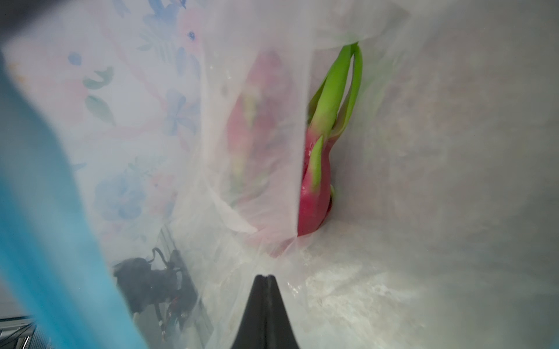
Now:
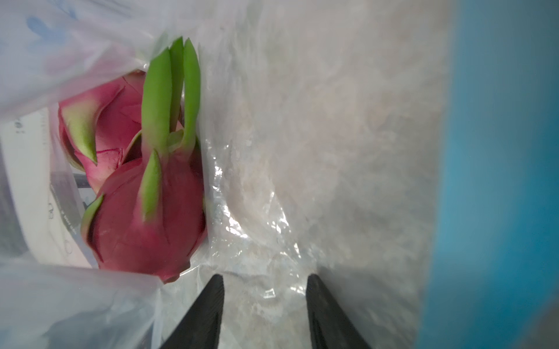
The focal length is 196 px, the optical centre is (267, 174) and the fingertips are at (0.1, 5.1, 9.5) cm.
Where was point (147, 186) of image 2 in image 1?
[316, 163]
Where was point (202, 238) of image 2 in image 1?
[327, 217]
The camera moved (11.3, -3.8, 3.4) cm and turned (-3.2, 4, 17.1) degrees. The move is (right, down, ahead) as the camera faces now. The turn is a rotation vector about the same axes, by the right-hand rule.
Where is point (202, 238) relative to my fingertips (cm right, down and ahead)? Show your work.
Same point in image 1: (327, 217)
Lens distortion: small
Without the rotation = (327, 217) rotated by (3.2, -4, -17.1) degrees = (320, 188)
Parallax in x = 320 − 202 = 118 px
Pixels from centre = 320 − 267 = 53 px
Depth = (focal length × move right − pixels from centre × move ahead) / parallax = (196 × 11.3 − 53 × 3.4) / 118 = (2214.8 − 180.2) / 118 = 2034.6 / 118 = 17.2 cm
Right of the camera ≈ -5.7 cm
Down from the camera ≈ 5.2 cm
From the fingertips = (right, down, depth) − fingertips = (-5.7, 5.2, 17.2) − (0.1, 5.1, 9.5) = (-5.8, 0.1, 7.7) cm
Between the fingers? no
